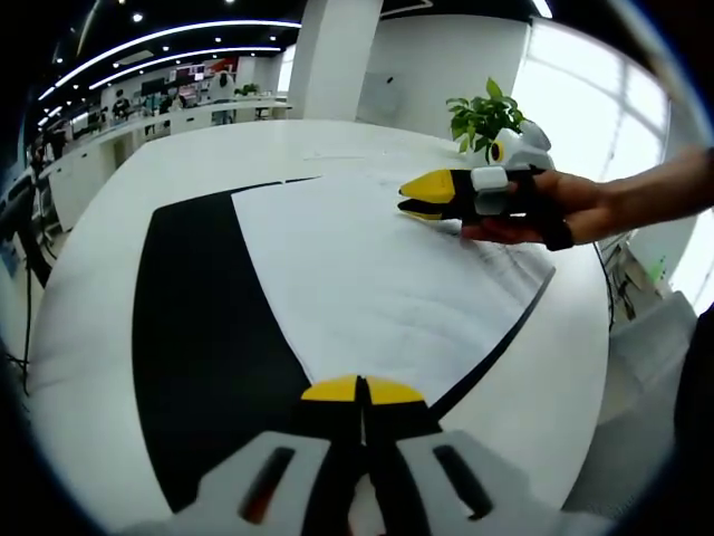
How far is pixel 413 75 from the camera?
7.286 feet

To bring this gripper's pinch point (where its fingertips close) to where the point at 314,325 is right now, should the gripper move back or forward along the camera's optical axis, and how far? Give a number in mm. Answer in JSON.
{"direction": "forward", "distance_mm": 28}

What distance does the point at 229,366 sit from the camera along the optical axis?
11.1 cm

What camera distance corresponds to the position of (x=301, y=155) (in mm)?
411

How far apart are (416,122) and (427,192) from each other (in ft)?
9.823

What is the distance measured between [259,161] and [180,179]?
14.7 cm

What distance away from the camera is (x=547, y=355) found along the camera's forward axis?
0.510ft

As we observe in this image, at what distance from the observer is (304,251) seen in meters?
0.194

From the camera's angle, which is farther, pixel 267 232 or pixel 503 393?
pixel 267 232

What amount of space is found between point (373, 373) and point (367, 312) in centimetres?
4.5

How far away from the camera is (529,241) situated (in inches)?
7.68

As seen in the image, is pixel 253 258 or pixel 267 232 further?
pixel 267 232

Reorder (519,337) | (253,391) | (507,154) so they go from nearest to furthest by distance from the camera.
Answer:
(253,391), (519,337), (507,154)

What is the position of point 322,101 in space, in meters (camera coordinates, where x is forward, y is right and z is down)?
(2.210, -0.430, -1.940)

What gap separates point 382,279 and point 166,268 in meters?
0.184

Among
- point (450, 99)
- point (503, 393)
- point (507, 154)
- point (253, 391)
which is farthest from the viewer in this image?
point (450, 99)

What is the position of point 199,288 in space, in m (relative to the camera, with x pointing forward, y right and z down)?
(0.145, -0.120, 0.015)

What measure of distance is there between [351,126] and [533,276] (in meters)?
0.890

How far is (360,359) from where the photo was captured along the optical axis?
0.131 metres

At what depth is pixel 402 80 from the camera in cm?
236.4

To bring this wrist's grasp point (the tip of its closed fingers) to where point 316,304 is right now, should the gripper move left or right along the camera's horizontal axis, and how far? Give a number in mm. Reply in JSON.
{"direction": "left", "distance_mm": 33}

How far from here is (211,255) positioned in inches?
6.81

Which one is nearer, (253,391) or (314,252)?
(253,391)

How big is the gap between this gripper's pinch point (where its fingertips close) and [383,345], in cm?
2.8

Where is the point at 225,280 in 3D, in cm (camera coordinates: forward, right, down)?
(15.7, -10.1, 1.0)

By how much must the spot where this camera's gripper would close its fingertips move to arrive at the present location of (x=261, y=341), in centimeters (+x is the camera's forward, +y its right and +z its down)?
(1.4, -6.3, -1.4)

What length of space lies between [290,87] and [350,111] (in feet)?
2.815
